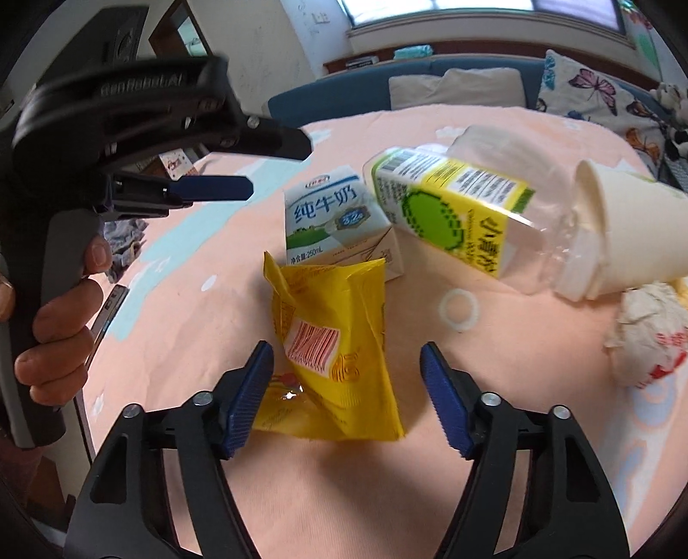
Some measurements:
Input: how far is the spot at x=513, y=204 from the spot at x=317, y=225 in real life
Output: 0.116m
Input: Report the depth value at the yellow snack wrapper.
Output: 0.097m
Input: depth of the spot at x=564, y=291
Output: 0.106m
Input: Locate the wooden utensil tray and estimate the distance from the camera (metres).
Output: not in the image
